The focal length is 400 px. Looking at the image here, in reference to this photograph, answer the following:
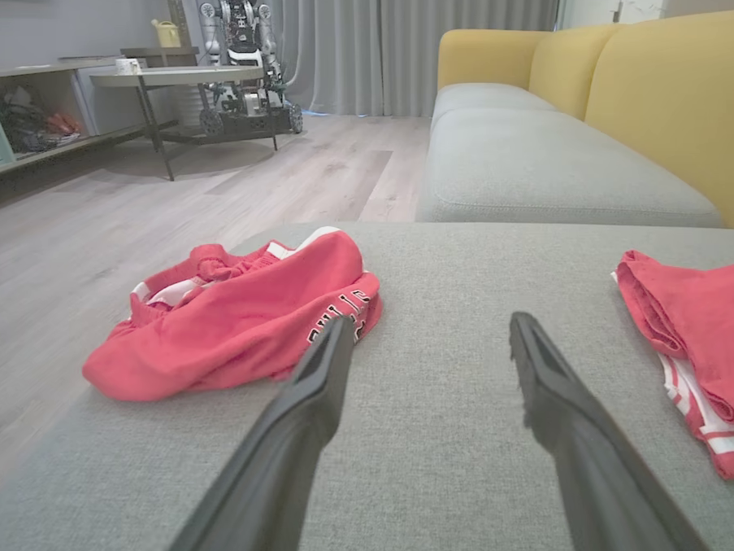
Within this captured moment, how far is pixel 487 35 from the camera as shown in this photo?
259.7 cm

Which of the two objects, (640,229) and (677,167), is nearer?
(640,229)

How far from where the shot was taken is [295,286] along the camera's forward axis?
0.322 m

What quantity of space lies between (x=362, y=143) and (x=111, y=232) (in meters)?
1.645

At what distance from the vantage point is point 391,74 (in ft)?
11.989

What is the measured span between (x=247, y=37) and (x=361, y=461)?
3.049 metres

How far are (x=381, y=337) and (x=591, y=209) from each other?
54.4cm

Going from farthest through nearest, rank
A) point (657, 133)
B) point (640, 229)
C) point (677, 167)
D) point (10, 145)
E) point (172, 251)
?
point (10, 145) → point (172, 251) → point (657, 133) → point (677, 167) → point (640, 229)

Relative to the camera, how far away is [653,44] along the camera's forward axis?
100.6 cm

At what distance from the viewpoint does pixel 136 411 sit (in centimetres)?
28.6

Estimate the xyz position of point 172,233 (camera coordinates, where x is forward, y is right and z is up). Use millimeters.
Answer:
(1516, -678, 144)

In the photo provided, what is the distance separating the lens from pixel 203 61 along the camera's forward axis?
9.917 ft

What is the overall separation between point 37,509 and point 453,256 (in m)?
0.366

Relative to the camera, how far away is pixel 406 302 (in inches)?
13.75

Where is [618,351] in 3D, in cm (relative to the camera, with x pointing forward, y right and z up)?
(26.7, 18.6, -5.6)

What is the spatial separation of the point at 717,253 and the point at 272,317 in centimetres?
46.2

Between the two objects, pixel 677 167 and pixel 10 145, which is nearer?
pixel 677 167

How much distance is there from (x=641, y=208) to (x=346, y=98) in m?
3.593

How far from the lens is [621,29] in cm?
130.4

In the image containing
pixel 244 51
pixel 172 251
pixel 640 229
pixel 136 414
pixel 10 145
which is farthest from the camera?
pixel 244 51

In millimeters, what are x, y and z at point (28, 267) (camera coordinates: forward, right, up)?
(1353, -1042, 23)

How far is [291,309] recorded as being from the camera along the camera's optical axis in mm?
320
